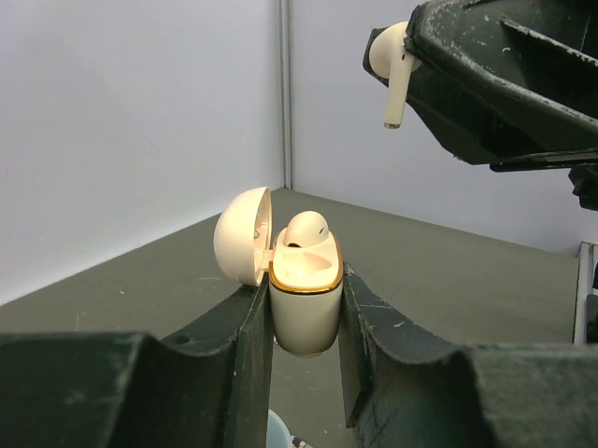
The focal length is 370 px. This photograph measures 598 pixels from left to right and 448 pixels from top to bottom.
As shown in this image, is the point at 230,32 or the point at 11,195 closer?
the point at 11,195

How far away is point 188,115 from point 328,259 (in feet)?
2.46

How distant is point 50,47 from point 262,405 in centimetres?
67.1

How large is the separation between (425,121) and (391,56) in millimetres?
51

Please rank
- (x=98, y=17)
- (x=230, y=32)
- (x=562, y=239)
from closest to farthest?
1. (x=98, y=17)
2. (x=562, y=239)
3. (x=230, y=32)

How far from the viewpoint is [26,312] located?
534mm

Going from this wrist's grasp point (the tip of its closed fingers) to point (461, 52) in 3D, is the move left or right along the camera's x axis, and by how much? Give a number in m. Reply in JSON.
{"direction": "right", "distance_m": 0.046}

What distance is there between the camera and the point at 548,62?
123 millimetres

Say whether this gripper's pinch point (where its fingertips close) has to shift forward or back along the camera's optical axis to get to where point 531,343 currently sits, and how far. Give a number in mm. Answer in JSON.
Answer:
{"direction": "forward", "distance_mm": 316}

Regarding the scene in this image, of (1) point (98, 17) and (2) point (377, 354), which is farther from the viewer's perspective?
(1) point (98, 17)

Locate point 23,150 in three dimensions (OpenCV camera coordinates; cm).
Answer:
(-43.1, -11.4, 55.5)

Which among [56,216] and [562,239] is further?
[562,239]

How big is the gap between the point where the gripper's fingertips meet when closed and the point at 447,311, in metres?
0.45

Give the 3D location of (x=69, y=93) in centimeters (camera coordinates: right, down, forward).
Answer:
(-38.1, -21.3, 58.7)

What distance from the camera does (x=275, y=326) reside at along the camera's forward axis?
114 mm

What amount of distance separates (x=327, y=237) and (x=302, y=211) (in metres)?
0.76

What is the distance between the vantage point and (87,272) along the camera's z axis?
2.087 ft

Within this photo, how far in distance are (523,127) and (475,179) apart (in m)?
0.73

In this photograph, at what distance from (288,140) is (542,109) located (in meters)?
0.95

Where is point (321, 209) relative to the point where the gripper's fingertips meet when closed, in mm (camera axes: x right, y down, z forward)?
(43, -56, 743)

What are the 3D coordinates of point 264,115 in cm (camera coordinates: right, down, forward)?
(-10.3, -29.1, 96.9)

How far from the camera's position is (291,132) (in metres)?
1.03

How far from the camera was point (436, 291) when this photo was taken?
57.3 centimetres

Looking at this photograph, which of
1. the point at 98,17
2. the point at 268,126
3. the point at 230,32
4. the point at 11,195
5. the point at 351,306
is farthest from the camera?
the point at 268,126

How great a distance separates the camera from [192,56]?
0.75m

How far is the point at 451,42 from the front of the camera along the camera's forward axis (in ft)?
0.35

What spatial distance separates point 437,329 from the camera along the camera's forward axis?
1.620 ft
